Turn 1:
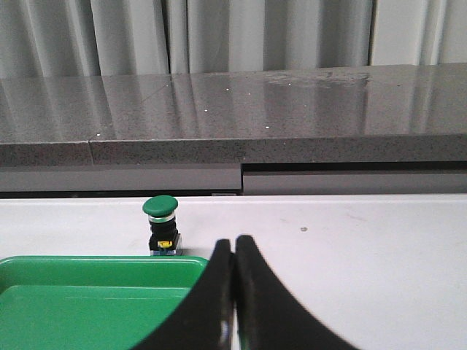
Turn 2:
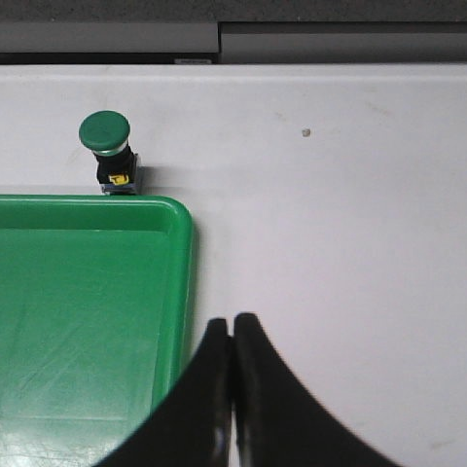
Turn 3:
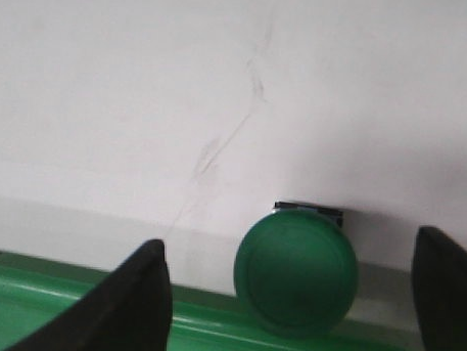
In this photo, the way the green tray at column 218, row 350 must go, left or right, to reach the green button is right.
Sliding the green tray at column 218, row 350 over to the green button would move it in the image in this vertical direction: up.
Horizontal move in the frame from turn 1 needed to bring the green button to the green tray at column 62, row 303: left.
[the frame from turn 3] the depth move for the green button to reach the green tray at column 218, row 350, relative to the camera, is farther
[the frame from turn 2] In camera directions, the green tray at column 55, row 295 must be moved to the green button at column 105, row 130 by 4.3 cm right, 12.6 cm up and 1.4 cm back.
